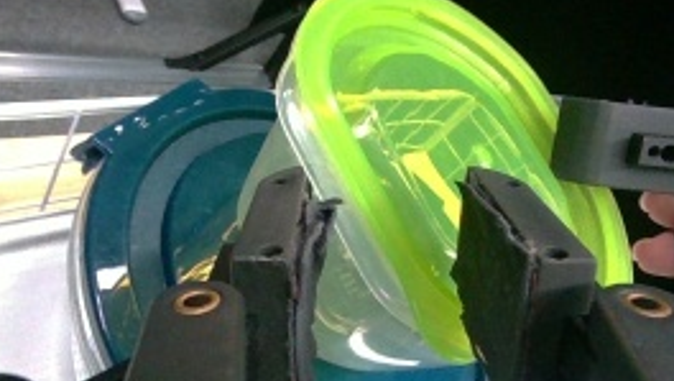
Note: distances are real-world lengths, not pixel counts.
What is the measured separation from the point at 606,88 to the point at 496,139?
1.050m

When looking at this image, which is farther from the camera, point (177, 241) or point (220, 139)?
point (220, 139)

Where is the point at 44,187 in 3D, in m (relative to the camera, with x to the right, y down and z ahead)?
(-0.226, -0.002, 0.425)

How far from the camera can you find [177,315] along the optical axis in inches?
2.67

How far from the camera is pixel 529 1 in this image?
1.177 meters

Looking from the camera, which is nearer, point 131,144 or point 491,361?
point 491,361

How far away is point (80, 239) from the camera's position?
13.7cm

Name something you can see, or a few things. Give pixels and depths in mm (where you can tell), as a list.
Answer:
- green lid [460,134]
- clear glossy tub [358,303]
- blue lid [154,208]: 152 mm

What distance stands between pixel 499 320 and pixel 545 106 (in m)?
0.117

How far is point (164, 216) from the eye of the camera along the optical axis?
0.153 metres

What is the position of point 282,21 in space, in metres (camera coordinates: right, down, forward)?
(-0.150, -0.460, 1.512)

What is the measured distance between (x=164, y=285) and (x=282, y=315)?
7.5cm

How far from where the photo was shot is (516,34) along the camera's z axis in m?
1.203

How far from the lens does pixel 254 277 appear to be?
7.6cm

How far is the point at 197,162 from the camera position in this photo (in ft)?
0.554

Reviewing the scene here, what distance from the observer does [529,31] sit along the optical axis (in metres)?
1.183

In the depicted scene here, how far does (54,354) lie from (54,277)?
27 mm

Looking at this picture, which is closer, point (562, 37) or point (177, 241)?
point (177, 241)
